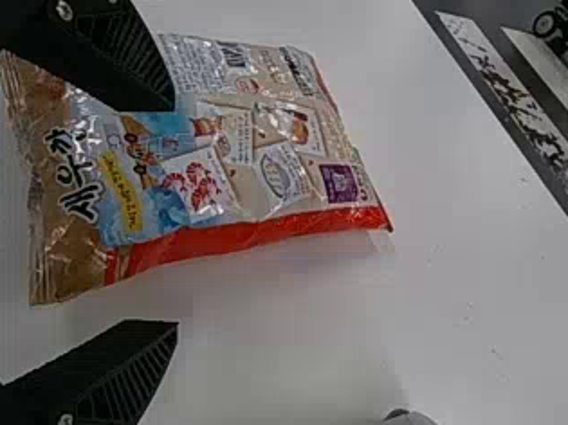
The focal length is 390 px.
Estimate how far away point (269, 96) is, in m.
0.254
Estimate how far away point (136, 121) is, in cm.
20.1
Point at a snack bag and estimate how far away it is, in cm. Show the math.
Pixel: (224, 175)
Opposite edges: (30, 178), (345, 134)
Span in pixels = √((345 − 30)² + (178 − 134)²) = 318 px
Physical span ≈ 18.4 cm
Depth = focal length × physical span / span in pixels = 390 × 18.4 / 318 = 22.6 cm
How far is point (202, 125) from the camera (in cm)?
21.7
